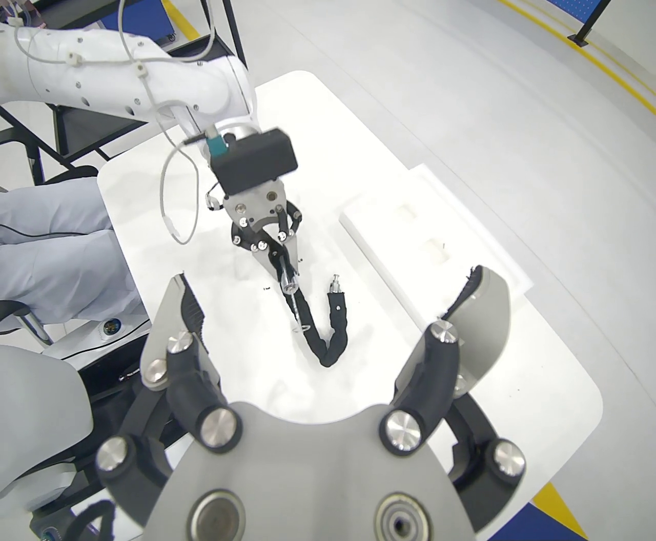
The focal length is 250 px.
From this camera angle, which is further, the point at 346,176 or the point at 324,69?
the point at 324,69

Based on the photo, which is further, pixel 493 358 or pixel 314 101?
pixel 314 101

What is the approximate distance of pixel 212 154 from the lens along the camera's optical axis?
0.192 meters

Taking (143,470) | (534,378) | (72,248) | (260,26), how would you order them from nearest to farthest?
1. (143,470)
2. (534,378)
3. (72,248)
4. (260,26)

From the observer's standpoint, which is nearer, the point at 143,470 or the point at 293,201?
the point at 143,470

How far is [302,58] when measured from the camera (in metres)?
1.507

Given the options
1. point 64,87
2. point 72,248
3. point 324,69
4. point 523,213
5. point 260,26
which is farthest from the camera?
point 260,26

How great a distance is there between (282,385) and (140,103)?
0.425 meters

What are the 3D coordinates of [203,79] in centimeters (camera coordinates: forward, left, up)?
(25.0, 12.3, 19.3)

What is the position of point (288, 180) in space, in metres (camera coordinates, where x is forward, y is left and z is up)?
(0.530, 0.070, 0.175)

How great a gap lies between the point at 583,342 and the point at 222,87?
1.523 m

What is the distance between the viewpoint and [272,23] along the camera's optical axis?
1.639 metres

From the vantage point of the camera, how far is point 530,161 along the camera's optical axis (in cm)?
126.6

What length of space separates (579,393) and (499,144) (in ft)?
4.528

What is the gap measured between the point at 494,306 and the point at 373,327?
1.204 feet

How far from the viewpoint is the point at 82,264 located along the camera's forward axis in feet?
1.817

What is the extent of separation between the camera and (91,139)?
846 millimetres

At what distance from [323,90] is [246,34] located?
1.588m

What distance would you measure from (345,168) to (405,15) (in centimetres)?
208.0

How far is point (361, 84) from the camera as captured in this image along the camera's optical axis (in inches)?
56.28

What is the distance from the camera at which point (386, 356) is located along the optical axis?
0.417 metres

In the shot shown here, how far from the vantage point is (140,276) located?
1.526 ft

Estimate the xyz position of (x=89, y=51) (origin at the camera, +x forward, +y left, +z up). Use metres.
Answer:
(0.216, 0.229, 0.209)
